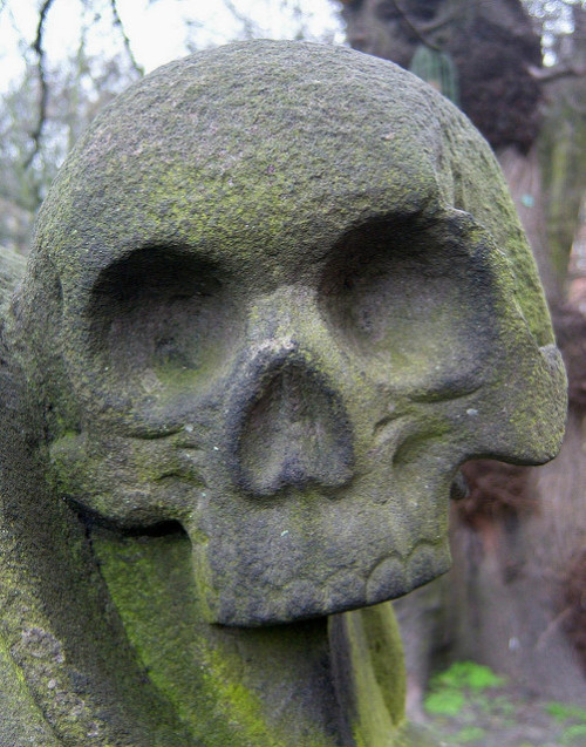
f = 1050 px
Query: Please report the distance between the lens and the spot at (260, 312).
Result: I'd say 359 mm.
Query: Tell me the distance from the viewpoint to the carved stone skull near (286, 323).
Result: 356 mm.
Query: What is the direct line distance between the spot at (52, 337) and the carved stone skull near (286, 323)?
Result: About 88 mm.
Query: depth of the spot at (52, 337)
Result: Estimated at 379 mm.
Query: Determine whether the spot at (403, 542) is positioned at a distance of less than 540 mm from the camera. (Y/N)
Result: Y
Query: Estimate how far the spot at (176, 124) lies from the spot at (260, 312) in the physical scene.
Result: Estimated: 70 mm.
